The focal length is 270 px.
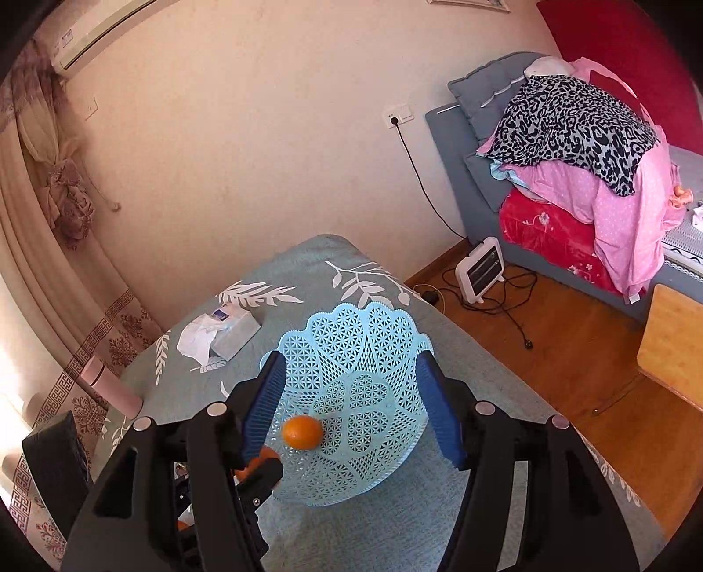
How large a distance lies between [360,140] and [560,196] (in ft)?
3.074

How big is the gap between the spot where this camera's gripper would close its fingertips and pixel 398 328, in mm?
135

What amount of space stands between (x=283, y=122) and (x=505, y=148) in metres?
1.026

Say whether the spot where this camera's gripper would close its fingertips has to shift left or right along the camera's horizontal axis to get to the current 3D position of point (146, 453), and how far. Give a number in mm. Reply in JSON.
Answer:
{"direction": "left", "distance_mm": 59}

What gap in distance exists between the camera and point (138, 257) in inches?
37.23

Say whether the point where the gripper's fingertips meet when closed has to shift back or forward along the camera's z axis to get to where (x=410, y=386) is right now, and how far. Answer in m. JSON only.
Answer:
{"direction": "forward", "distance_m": 0.105}

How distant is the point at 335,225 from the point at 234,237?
1.534 ft

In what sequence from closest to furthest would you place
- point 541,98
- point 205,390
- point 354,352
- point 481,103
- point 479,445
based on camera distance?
point 479,445
point 354,352
point 205,390
point 541,98
point 481,103

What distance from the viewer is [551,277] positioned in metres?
1.079

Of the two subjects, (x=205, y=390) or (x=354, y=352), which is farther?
(x=205, y=390)

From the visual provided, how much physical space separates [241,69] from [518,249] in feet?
5.184

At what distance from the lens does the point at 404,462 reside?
19.2 cm

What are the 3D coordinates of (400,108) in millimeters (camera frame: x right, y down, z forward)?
(266, -921, 1140)

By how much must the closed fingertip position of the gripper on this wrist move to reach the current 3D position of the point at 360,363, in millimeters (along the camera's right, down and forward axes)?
(13, 46, 165)

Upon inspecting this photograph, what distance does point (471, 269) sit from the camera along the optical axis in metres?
1.174

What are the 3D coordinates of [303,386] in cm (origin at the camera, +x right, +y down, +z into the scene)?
(-5.3, 11.5, 30.2)

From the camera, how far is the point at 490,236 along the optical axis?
48.05 inches

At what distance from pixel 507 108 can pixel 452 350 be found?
4.627 feet

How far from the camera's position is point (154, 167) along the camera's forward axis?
2.777 feet

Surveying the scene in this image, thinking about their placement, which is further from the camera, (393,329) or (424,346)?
(393,329)

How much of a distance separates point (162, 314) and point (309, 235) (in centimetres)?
81.6

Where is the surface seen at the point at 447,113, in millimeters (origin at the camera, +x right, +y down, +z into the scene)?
(522, -915, 1131)

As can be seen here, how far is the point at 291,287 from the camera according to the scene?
0.532 m

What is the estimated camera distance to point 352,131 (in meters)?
1.112

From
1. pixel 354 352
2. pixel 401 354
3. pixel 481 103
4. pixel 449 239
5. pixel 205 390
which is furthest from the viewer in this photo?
pixel 449 239

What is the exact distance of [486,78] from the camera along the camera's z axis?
3.183ft

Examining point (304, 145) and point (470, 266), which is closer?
point (304, 145)
